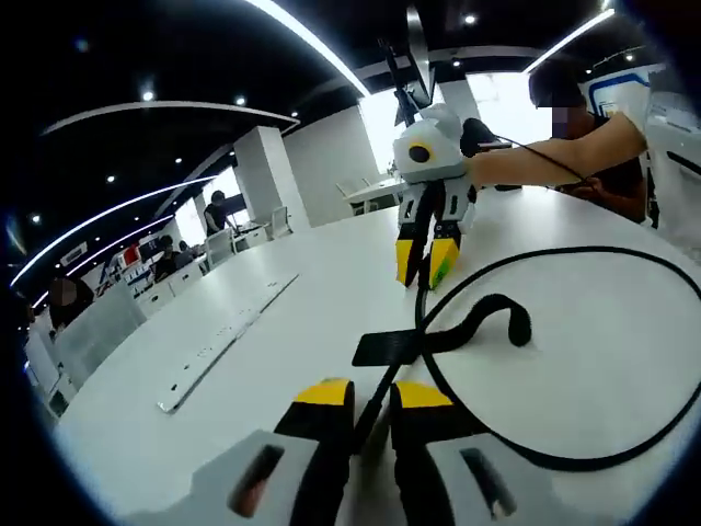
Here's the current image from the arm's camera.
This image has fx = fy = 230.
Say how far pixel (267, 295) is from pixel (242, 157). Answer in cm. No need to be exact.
Straight line: 450 centimeters.

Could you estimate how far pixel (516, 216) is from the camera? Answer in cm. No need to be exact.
Looks like 33 centimeters.

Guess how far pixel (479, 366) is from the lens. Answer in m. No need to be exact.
Maybe 0.12 meters.

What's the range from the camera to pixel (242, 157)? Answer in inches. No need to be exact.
Pixel (242, 157) sits about 140 inches away.

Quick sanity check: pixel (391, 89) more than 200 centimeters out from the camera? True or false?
True

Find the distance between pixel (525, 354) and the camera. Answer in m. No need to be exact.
About 0.11 meters from the camera.

